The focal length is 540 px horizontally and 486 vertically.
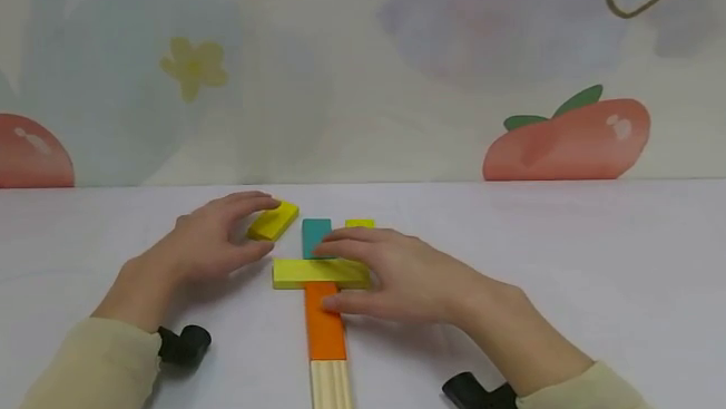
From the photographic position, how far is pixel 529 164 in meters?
0.64

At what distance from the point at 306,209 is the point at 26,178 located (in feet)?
1.10

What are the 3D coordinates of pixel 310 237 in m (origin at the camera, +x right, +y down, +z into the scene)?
(-0.053, 0.037, 0.550)

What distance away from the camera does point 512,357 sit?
378 mm

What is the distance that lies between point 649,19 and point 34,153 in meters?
0.61

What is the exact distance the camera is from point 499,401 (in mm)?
397

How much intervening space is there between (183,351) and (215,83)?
0.28m

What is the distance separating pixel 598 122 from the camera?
0.61 metres

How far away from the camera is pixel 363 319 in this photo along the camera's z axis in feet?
1.60

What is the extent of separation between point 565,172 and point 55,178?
0.58 meters

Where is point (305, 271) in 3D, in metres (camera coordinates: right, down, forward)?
(-0.053, 0.070, 0.507)

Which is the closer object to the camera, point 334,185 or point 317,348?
point 317,348

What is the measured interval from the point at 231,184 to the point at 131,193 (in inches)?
4.72

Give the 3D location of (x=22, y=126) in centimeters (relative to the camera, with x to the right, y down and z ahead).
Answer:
(-36.6, -9.7, 52.5)

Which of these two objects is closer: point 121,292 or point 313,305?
point 121,292

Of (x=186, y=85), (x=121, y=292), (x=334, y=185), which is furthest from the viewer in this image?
(x=334, y=185)

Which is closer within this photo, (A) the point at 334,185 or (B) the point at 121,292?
(B) the point at 121,292

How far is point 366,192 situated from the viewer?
620 mm

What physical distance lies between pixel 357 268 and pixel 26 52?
39.3 centimetres

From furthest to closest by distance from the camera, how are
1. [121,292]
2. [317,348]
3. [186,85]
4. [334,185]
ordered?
[334,185]
[186,85]
[317,348]
[121,292]

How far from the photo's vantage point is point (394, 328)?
48.7 centimetres

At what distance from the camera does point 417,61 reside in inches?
20.95

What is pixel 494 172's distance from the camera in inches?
25.25
